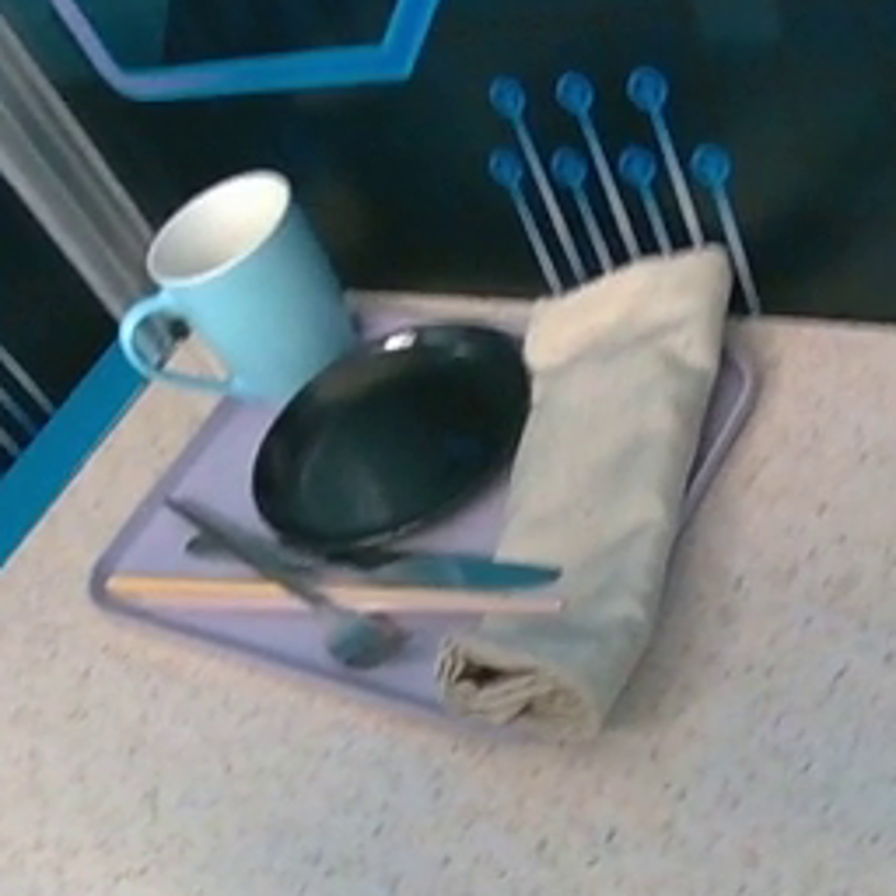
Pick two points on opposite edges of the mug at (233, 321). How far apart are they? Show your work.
Actual span: about 11.1 cm
Edges: (177, 212), (276, 402)
Apparent span = sqrt((276 - 177)^2 + (402 - 212)^2) = 214 px
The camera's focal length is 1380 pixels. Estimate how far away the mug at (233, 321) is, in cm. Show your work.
Distance from the camera = focal length * actual span / apparent span = 1380 * 11.1 / 214 = 71.6 cm
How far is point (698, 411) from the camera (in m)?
0.585
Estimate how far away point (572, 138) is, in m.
0.626
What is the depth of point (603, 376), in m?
0.618
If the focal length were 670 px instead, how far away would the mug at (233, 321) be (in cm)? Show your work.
Distance from the camera = focal length * actual span / apparent span = 670 * 11.1 / 214 = 34.8 cm
